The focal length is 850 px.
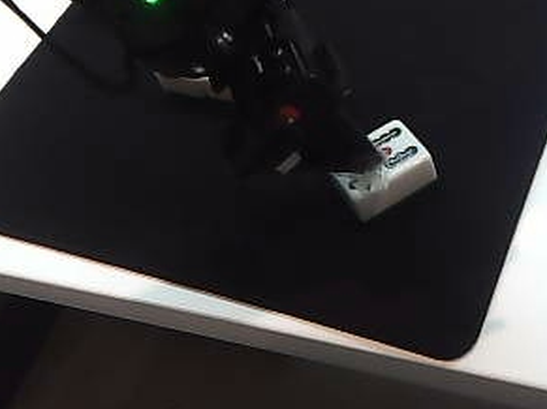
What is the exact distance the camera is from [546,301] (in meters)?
0.37

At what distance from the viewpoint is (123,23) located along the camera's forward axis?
0.32 metres

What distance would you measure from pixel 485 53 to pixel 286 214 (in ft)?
0.47

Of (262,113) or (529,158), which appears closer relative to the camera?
(262,113)

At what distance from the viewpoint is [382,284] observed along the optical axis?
15.55 inches

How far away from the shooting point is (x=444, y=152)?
0.43 metres

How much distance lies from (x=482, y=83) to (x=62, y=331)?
1.12m

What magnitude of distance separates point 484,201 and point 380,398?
84.7cm

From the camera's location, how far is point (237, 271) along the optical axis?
0.43 metres

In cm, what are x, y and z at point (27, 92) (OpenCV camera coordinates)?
(-16.5, -7.5, 57.0)

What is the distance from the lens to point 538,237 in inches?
15.23

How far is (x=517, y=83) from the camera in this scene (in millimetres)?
442

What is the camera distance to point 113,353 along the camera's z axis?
1.38 m

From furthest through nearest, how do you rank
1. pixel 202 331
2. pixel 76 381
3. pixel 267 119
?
pixel 76 381 > pixel 202 331 > pixel 267 119

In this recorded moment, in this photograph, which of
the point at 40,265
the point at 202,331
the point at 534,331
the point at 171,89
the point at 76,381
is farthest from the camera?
the point at 76,381

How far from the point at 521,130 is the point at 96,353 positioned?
1.08 meters

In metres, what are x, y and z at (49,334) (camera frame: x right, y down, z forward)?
(-0.372, 0.216, 1.446)

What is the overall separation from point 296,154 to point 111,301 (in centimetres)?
14.8

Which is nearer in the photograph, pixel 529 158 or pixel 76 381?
pixel 529 158

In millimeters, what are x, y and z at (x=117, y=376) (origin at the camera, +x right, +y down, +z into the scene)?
(-242, 266, 1355)

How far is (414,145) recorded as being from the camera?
41.0 cm

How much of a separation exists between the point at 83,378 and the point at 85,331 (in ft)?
0.28

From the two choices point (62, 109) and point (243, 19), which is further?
point (62, 109)
